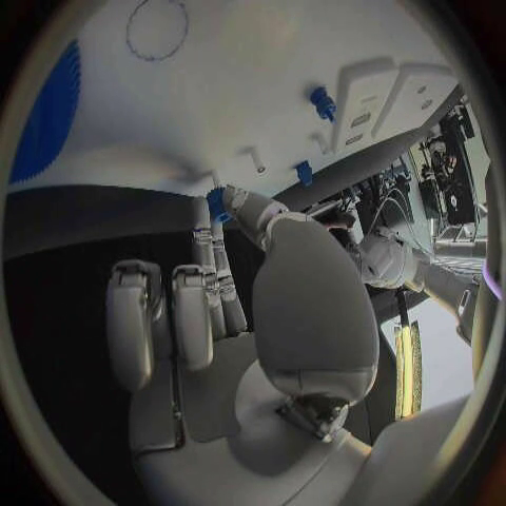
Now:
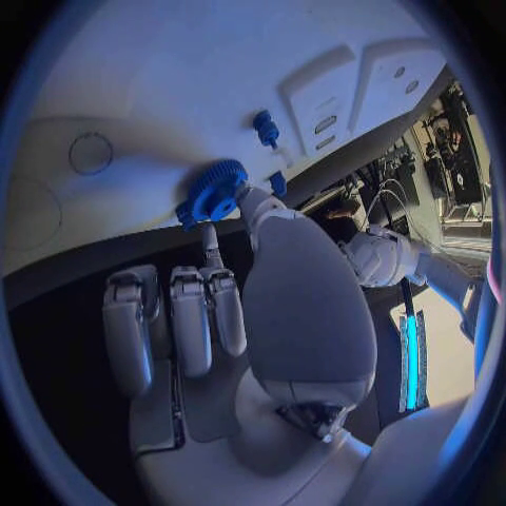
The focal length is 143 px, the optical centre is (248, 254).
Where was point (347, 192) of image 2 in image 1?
[344, 206]
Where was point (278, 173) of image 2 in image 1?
[305, 163]
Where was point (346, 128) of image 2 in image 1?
[370, 131]
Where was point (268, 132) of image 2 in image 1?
[326, 106]
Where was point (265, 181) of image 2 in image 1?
[290, 170]
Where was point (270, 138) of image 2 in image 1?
[328, 112]
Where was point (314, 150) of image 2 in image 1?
[344, 144]
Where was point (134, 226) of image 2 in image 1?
[152, 180]
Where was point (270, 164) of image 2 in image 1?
[304, 150]
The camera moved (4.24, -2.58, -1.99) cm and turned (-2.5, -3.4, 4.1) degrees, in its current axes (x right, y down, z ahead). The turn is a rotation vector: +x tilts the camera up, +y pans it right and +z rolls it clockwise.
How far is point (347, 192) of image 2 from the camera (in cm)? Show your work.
In image 1: (344, 206)
Lens distortion: too large to triangulate
Depth ≈ 126.6 cm
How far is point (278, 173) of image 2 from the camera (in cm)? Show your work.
In image 1: (305, 163)
Lens distortion: too large to triangulate
Depth ≈ 19.1 cm
